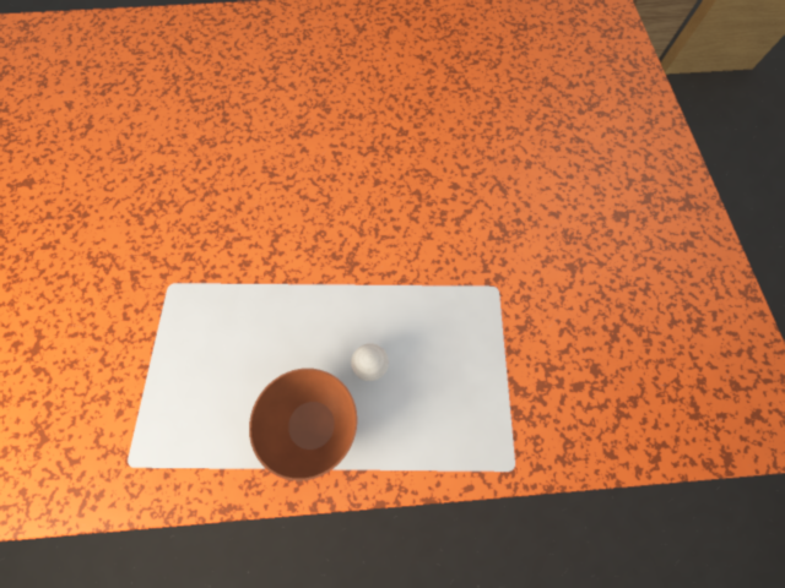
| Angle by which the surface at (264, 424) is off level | 61° |
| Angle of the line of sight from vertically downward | 22° |
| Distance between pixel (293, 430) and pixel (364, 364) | 0.147 metres |
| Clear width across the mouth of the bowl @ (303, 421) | 0.140 metres |
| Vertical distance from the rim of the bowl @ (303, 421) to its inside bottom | 0.061 metres |
